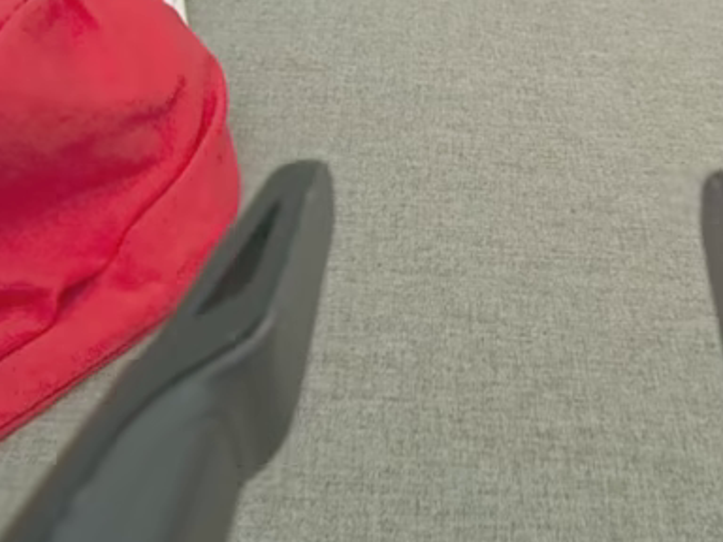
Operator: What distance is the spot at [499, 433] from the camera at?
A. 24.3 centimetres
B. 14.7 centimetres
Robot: A. 24.3 centimetres
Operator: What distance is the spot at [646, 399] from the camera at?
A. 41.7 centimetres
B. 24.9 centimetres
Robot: B. 24.9 centimetres
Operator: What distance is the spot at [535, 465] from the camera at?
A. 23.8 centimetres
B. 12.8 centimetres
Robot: A. 23.8 centimetres
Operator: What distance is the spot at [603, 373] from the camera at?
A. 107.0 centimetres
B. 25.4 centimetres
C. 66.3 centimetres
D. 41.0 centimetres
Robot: B. 25.4 centimetres
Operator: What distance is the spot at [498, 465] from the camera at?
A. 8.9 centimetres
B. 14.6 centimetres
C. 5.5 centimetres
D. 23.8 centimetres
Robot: D. 23.8 centimetres
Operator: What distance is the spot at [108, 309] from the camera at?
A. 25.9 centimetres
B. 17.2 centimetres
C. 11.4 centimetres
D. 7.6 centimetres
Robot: A. 25.9 centimetres
